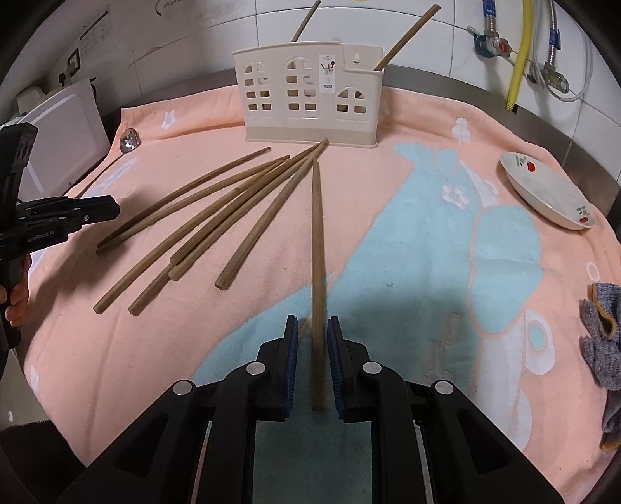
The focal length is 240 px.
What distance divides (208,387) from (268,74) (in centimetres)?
32.1

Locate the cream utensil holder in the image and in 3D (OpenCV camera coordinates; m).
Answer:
(307, 101), at (-0.003, -0.202, 0.248)

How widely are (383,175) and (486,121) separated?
0.26m

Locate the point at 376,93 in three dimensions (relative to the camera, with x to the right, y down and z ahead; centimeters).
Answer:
(8.0, -20.4, 22.4)

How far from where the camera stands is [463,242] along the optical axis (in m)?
0.17

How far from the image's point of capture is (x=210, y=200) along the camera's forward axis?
0.709ft

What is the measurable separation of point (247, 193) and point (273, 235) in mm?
62

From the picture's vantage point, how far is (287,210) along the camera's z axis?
198mm

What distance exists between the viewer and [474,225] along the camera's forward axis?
0.599 ft

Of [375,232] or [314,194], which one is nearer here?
[375,232]

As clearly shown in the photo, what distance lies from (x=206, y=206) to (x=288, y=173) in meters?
0.09

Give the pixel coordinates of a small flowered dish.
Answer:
(551, 198)

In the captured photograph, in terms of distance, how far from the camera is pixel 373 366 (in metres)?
0.08

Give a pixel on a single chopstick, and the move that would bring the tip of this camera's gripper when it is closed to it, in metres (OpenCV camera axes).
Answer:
[317, 248], offset (0.005, -0.047, 0.038)

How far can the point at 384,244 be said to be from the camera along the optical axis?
169 mm

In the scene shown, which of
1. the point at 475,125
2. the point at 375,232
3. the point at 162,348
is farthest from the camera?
the point at 475,125

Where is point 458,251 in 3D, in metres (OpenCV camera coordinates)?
(0.117, -0.010, 0.162)

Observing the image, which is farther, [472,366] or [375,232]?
[375,232]

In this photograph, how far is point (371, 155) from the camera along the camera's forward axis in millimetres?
267

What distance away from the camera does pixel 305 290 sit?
147 millimetres

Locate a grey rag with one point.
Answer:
(604, 341)
